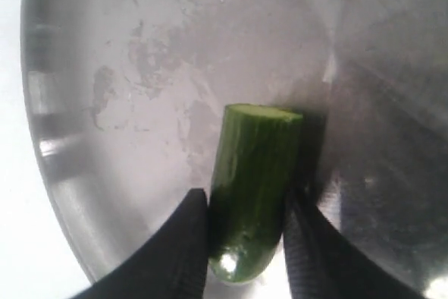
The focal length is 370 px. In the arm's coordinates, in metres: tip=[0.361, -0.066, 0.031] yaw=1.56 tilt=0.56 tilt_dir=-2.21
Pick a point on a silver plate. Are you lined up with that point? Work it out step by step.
Silver plate: at (137, 64)
Going straight down, the gripper lands at: (246, 215)
Error right in the picture ≈ -0.056 m
Error up in the picture ≈ 0.051 m
Picture right, in the arm's axes = (cos(yaw), sin(yaw)) = (cos(1.56), sin(1.56)) = (0.011, 1.000)
Picture up, in the arm's axes = (-sin(yaw), cos(yaw)) = (-1.000, 0.011)
Move = error right × picture right + error up × picture up = -0.056 × (0.011, 1.000) + 0.051 × (-1.000, 0.011) = (-0.052, -0.055) m
Goal = tip + move = (0.361, -0.066) + (-0.052, -0.055) = (0.309, -0.121) m
Distance to move = √((-0.052)² + (-0.055)²) = 0.076 m
Lined up (within 0.02 m)? 0.076 ≥ 0.02, so no
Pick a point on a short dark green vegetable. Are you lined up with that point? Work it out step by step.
Short dark green vegetable: at (254, 190)
Going straight down, the gripper lands at: (246, 215)
Error right in the picture ≈ 0.007 m
Error up in the picture ≈ 0.011 m
Picture right, in the arm's axes = (cos(yaw), sin(yaw)) = (cos(1.56), sin(1.56)) = (0.011, 1.000)
Picture up, in the arm's axes = (-sin(yaw), cos(yaw)) = (-1.000, 0.011)
Move = error right × picture right + error up × picture up = 0.007 × (0.011, 1.000) + 0.011 × (-1.000, 0.011) = (-0.011, 0.007) m
Goal = tip + move = (0.361, -0.066) + (-0.011, 0.007) = (0.350, -0.059) m
Distance to move = √((-0.011)² + 0.007²) = 0.013 m
Lined up (within 0.02 m)? 0.013 < 0.02, so yes
